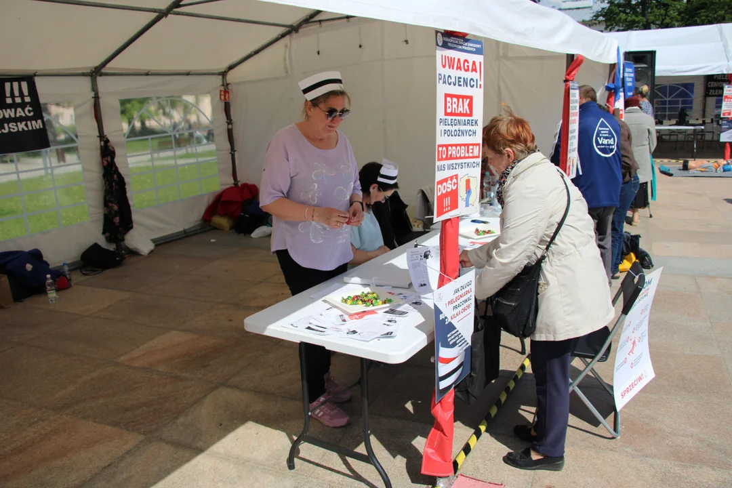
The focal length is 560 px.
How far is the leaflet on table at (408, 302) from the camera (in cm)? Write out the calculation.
Edge pixels: (388, 307), (433, 307)
True size ≈ 21.3 cm
Size in the image = 433 - 388 = 45 px
Depth = focal length * true size / size in the image = 560 * 21.3 / 45 = 265.1 cm
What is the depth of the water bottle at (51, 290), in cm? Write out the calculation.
Edge pixels: (47, 274), (53, 303)
True size ≈ 29.6 cm
Size in the image = sqrt((53 - 47)^2 + (303 - 274)^2) = 30 px
Depth = focal length * true size / size in the image = 560 * 29.6 / 30 = 552.5 cm
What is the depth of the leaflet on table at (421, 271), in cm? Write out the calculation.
Edge pixels: (423, 245), (423, 296)
True size ≈ 24.9 cm
Size in the image = 296 - 245 = 51 px
Depth = focal length * true size / size in the image = 560 * 24.9 / 51 = 273.4 cm
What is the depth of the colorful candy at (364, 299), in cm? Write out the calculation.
Edge pixels: (341, 302), (391, 298)
True size ≈ 23.8 cm
Size in the image = sqrt((391 - 341)^2 + (302 - 298)^2) = 50 px
Depth = focal length * true size / size in the image = 560 * 23.8 / 50 = 266.6 cm
